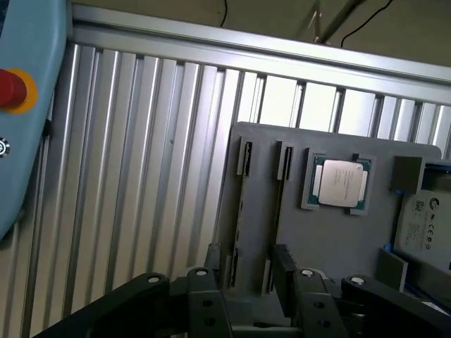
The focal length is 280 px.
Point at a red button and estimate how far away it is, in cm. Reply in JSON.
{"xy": [13, 88], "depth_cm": 21.2}
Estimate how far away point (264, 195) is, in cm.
27.1
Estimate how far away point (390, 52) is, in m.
1.118
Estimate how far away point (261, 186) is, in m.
0.271
